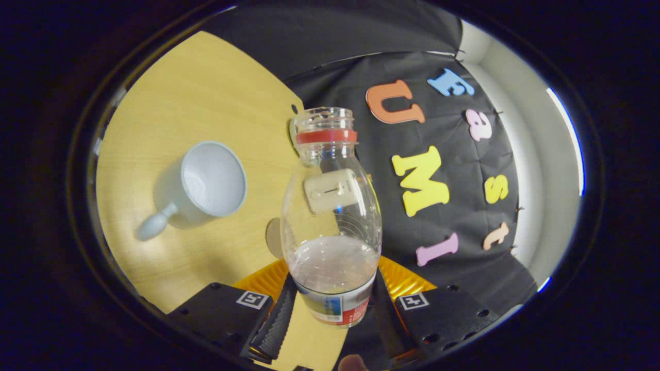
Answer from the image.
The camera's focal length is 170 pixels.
The additional distance from the camera to point column 461, row 260, beyond point column 254, row 249, is 47.7 centimeters.
Of point column 359, row 298 and point column 459, row 122, the one nearer the lens is point column 359, row 298.
From where the picture was taken, the orange coaster at column 407, row 281 is about 9.0 centimeters away.
Point column 403, row 273 is at a depth of 9.9 centimeters.
